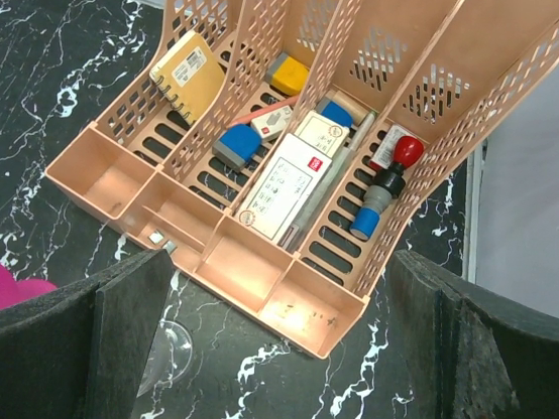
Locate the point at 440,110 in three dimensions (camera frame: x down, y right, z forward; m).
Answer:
(-0.121, 0.195, 0.472)

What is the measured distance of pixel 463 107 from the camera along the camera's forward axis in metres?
0.45

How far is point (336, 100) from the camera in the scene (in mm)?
531

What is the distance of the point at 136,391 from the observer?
125 millimetres

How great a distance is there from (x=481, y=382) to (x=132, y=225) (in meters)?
0.39

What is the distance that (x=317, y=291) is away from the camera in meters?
0.43

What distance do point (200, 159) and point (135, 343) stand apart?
0.38 m

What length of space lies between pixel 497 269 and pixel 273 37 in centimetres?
39.9

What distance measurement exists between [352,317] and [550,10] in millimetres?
321

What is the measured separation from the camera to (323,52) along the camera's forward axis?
36.3cm

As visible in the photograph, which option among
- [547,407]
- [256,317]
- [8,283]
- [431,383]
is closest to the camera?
[547,407]

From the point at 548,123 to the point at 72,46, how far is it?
616mm

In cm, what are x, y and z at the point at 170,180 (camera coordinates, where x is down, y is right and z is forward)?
(-2.8, -10.8, 39.7)

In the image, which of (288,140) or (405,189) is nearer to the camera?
(288,140)

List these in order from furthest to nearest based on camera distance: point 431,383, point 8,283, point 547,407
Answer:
point 8,283 → point 431,383 → point 547,407

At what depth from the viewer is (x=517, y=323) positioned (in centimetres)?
7.4

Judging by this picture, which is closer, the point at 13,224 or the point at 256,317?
the point at 256,317

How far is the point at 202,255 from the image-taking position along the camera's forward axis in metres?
0.41

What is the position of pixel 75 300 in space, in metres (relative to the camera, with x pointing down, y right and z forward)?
(0.021, -0.046, 0.091)

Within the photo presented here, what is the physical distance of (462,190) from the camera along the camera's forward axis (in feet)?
1.76

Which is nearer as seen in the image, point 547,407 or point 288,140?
point 547,407

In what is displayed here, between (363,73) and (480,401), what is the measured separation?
0.47 metres

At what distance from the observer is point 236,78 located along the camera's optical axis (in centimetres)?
43.7
